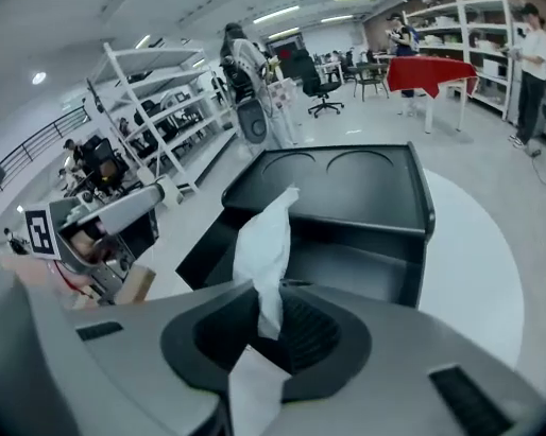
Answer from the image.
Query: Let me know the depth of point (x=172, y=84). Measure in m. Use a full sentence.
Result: The camera sees point (x=172, y=84) at a depth of 1.708 m.
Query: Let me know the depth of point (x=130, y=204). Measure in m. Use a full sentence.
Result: The camera sees point (x=130, y=204) at a depth of 0.134 m.
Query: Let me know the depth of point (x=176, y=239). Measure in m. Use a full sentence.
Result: The camera sees point (x=176, y=239) at a depth of 1.479 m.
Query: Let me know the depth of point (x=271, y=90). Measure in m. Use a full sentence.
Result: The camera sees point (x=271, y=90) at a depth of 1.386 m.
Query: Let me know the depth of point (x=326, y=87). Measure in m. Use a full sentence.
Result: The camera sees point (x=326, y=87) at a depth of 2.007 m.
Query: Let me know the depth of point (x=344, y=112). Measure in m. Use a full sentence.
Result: The camera sees point (x=344, y=112) at a depth of 2.203 m.
